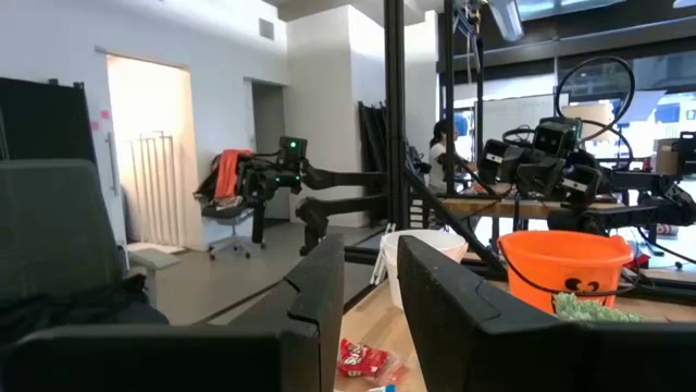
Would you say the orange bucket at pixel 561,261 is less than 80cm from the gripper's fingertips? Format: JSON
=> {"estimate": true}
